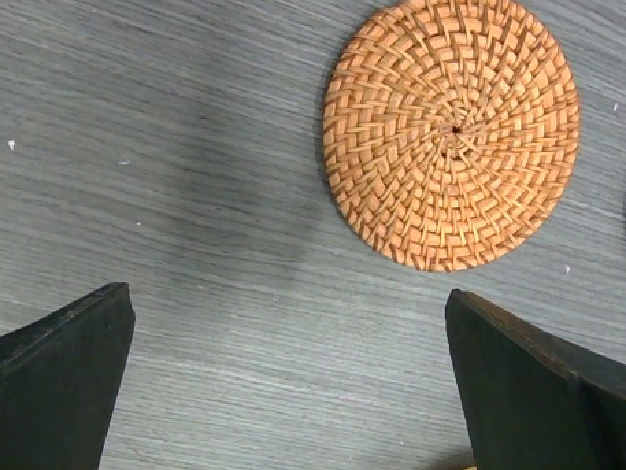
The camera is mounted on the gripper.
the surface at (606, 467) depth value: 7.5 centimetres
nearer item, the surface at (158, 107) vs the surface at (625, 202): the surface at (158, 107)
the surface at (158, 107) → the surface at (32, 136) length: 4.3 centimetres
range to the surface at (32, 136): 17.7 centimetres
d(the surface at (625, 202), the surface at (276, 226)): 15.4 centimetres
